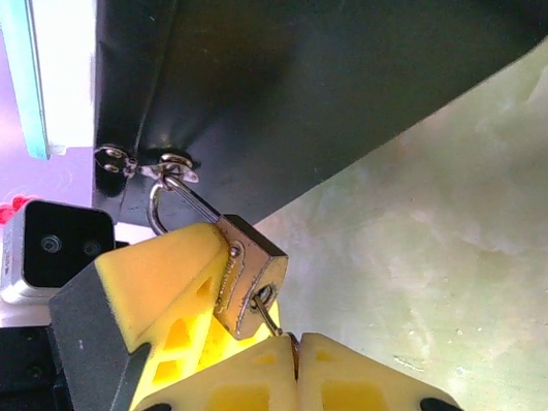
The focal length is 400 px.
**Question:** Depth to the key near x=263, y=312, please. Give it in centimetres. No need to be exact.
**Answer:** 12

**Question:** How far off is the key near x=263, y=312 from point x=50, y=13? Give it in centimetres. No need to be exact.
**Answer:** 30

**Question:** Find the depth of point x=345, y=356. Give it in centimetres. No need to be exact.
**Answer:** 8

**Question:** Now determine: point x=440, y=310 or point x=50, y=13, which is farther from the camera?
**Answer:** point x=50, y=13

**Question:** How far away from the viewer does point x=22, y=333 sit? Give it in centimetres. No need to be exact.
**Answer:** 15

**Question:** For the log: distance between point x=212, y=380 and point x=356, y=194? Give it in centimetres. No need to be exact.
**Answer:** 14

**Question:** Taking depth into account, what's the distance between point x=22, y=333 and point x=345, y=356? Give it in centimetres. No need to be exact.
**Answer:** 12

